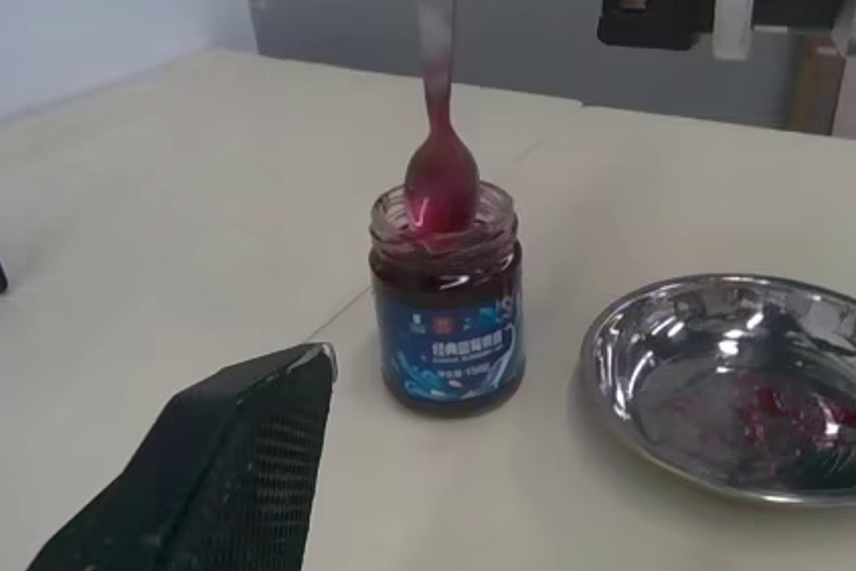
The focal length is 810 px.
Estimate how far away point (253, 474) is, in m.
0.07
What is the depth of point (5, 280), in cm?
38.1
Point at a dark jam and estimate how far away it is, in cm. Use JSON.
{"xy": [448, 288], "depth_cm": 27.9}
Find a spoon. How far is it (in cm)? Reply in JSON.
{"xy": [444, 181], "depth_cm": 28.0}
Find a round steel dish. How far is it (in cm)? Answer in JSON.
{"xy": [739, 379], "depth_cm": 33.0}
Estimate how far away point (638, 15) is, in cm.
22.5
